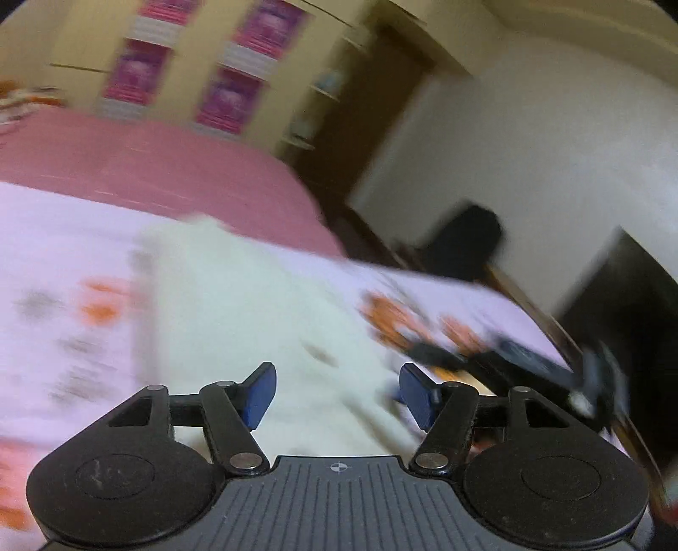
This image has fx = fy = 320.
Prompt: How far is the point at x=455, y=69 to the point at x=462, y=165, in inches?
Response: Approximately 43.9 inches.

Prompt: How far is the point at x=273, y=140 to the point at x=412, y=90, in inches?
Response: Approximately 66.2 inches.

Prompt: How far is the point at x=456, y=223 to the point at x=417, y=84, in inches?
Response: Approximately 67.2 inches.

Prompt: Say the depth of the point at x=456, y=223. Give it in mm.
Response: Approximately 2319 millimeters.

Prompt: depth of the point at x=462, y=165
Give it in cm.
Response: Approximately 251.3 centimeters.

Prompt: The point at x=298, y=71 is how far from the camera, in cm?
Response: Approximately 190.1 centimeters.

